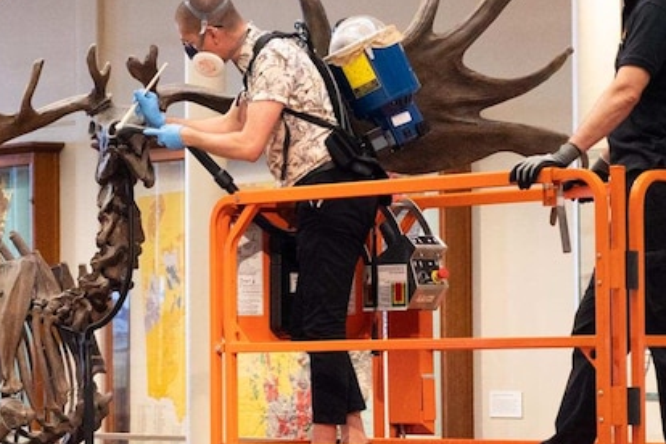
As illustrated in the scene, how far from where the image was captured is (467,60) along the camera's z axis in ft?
33.1

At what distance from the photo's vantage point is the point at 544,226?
9601mm

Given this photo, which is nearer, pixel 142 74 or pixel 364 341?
pixel 364 341

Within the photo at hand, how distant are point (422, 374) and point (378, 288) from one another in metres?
0.58

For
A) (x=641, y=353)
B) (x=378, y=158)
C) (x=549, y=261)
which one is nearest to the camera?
(x=641, y=353)

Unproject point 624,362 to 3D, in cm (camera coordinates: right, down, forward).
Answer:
(72, 35, 419)

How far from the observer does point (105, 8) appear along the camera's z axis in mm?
12063

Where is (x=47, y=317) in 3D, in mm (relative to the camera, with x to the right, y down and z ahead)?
(-1036, 346, 6013)

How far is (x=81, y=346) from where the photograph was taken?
5948mm

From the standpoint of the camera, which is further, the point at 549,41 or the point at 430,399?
the point at 549,41

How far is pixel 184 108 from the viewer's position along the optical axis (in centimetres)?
1158

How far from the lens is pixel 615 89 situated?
4452mm

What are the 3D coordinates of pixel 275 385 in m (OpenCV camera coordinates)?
(-0.37, 1.06, 10.77)

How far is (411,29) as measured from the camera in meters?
5.89

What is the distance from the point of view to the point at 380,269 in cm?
505

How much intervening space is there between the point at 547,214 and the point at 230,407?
4.77 metres

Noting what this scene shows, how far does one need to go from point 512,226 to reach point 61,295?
4.31 meters

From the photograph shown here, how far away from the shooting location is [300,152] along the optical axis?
499 centimetres

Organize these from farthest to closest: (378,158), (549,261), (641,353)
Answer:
(549,261)
(378,158)
(641,353)

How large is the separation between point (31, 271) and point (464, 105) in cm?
168

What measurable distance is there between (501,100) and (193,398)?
2.62 meters

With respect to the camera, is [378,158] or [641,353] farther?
[378,158]

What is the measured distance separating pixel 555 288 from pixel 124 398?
3.46 metres
